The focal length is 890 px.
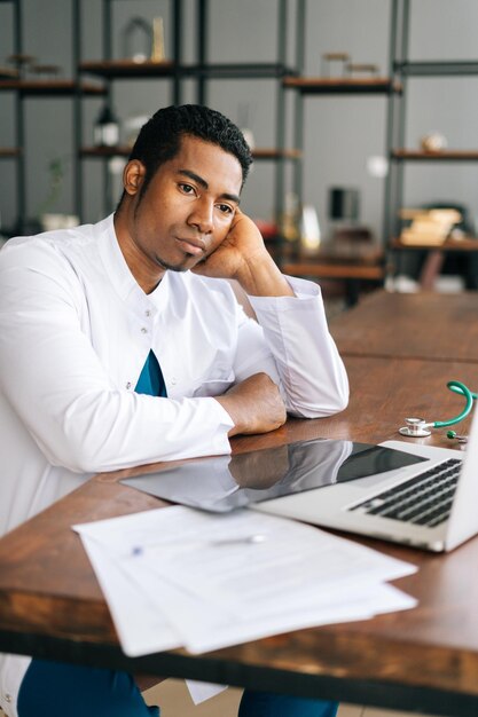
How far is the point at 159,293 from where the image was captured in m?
1.59

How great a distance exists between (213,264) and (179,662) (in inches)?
39.4

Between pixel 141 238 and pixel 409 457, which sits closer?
pixel 409 457

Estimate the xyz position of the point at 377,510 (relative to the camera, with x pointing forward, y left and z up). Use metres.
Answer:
(0.96, -0.15, -0.16)

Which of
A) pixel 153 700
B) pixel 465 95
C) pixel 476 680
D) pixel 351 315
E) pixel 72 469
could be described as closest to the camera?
pixel 476 680

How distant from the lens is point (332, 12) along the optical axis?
9.22m

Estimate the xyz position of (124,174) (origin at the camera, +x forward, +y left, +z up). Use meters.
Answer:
(1.54, 0.20, 0.32)

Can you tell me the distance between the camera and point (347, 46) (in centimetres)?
923

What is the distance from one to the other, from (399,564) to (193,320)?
0.87m

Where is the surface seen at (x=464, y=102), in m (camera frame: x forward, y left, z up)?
(8.91, -2.25, 2.55)

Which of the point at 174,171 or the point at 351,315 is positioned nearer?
the point at 174,171

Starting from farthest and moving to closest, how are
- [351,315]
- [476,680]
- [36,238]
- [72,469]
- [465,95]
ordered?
[465,95] → [351,315] → [36,238] → [72,469] → [476,680]

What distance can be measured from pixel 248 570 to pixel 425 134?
8.90 m

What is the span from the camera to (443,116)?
9031 millimetres

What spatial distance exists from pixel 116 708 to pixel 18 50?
6.90 meters

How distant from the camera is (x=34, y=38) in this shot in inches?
395

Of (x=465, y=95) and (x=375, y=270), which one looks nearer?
(x=375, y=270)

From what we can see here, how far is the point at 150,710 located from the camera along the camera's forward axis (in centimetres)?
115

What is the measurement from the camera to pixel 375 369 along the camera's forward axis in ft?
6.60

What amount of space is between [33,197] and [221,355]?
29.8 feet

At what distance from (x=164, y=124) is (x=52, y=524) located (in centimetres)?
80

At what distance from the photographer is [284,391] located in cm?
159

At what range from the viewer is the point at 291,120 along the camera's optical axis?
9.01m
